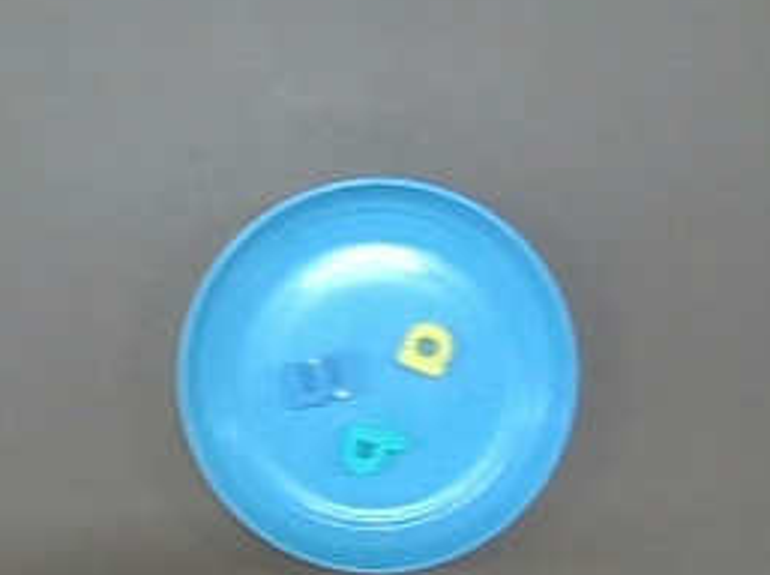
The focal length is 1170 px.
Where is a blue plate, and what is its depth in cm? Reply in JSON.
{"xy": [316, 495], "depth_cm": 59.9}
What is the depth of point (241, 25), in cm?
58.7
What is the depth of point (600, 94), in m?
0.59
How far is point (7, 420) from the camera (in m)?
0.60
